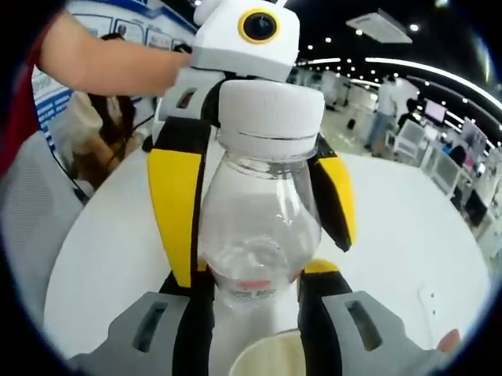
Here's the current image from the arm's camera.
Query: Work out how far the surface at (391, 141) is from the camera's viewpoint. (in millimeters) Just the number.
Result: 1884
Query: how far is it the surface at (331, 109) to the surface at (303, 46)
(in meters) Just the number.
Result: 2.219
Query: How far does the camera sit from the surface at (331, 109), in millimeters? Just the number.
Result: 4302
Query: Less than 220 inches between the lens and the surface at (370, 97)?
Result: yes
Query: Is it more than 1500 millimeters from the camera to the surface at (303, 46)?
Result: yes
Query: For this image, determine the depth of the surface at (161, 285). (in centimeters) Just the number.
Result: 13.4
